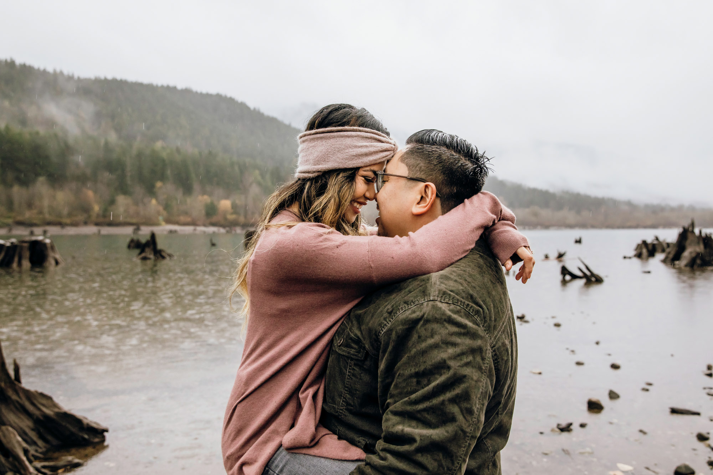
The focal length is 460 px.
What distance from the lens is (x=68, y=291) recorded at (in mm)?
21312

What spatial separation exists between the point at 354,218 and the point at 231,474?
1.64 metres

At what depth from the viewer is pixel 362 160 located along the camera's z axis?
8.61 feet

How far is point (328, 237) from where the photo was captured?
209 centimetres

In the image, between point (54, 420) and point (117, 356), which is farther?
point (117, 356)

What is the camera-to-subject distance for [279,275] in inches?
82.3

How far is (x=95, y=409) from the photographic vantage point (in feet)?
25.5

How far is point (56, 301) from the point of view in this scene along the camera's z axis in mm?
18453

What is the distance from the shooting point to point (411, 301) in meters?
1.83

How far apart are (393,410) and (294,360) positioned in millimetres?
610

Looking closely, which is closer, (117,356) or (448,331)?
(448,331)

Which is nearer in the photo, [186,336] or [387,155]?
[387,155]

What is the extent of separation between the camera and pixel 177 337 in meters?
12.8

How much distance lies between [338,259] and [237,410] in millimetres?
878

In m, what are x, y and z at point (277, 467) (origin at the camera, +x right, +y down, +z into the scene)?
(-0.35, 1.02, 2.03)

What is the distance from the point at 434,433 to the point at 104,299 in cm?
2101

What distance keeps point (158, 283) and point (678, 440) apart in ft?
78.4

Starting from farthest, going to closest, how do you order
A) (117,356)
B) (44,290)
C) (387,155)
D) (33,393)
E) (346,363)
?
(44,290) → (117,356) → (33,393) → (387,155) → (346,363)

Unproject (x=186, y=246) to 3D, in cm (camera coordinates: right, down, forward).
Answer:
(-2454, 124, 6656)

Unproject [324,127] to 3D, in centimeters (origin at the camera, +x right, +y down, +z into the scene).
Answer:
(-19, -64, 270)

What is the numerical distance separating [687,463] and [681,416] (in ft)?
6.05

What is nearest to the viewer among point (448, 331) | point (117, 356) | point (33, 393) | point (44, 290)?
point (448, 331)

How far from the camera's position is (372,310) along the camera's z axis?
78.5 inches
